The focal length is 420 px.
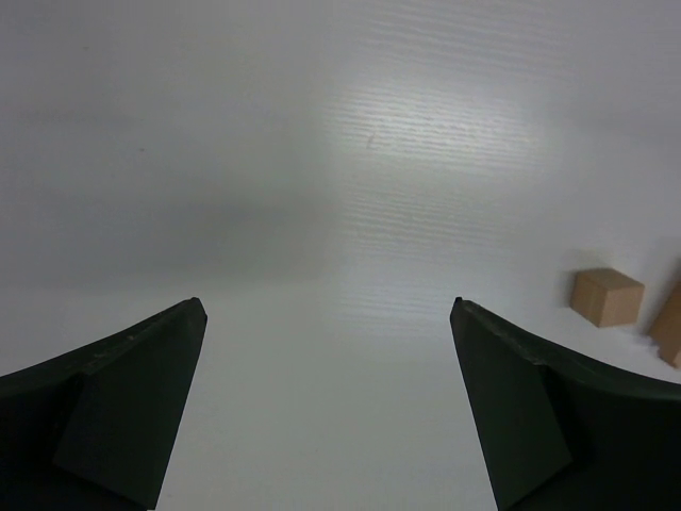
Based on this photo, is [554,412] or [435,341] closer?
[554,412]

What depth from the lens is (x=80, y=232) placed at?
0.764 ft

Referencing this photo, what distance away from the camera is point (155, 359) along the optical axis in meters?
0.11

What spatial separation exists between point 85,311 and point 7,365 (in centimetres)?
6.2

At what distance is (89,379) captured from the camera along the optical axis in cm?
8.2

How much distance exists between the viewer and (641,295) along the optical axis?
0.28 metres

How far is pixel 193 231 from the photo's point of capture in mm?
242

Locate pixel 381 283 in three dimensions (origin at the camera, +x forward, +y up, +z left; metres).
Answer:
(0.274, -0.018, -0.024)

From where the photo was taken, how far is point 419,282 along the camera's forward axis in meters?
0.28

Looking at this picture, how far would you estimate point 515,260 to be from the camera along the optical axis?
0.28 meters

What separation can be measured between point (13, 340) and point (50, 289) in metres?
0.04

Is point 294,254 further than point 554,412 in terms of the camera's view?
Yes

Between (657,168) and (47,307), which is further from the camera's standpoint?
(657,168)

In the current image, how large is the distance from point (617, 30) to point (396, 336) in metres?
0.23

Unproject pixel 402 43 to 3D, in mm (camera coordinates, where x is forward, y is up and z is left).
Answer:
(224, 115, -31)

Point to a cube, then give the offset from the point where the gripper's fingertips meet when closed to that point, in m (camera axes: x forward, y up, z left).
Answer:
(607, 296), offset (0.123, -0.008, -0.180)

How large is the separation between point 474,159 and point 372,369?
15.9cm

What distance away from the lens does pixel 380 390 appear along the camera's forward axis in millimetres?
306
